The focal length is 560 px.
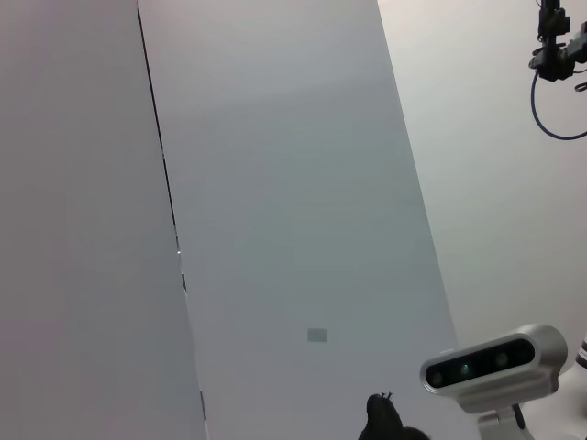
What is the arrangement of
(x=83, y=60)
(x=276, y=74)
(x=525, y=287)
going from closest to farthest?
1. (x=83, y=60)
2. (x=276, y=74)
3. (x=525, y=287)

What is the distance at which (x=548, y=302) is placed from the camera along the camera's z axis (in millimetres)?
1306

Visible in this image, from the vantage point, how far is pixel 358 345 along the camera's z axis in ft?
2.81

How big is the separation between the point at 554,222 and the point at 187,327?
2.927 ft

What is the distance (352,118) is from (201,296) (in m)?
0.38

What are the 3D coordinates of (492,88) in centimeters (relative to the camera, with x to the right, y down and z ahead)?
(49.2, -32.2, 135.0)

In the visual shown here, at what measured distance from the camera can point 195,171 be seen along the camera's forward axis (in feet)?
3.11

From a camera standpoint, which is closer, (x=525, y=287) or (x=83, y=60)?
(x=83, y=60)

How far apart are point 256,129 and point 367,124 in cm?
18.4

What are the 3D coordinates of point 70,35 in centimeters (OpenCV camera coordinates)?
(-30.8, -26.6, 80.1)

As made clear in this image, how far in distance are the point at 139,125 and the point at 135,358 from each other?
15.01 inches

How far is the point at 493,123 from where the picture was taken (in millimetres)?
1345

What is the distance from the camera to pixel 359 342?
856 mm

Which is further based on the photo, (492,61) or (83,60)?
(492,61)

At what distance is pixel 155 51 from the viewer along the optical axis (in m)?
0.99

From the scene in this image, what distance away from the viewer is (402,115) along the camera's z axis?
0.90 metres

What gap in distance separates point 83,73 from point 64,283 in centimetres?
31.9

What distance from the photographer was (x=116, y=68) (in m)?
0.90

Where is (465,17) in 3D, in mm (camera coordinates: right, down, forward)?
(434, -500, 1377)

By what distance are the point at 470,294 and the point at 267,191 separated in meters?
0.68

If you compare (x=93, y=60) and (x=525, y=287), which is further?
(x=525, y=287)

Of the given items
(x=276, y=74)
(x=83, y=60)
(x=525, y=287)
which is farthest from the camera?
(x=525, y=287)

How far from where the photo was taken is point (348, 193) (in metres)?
0.89
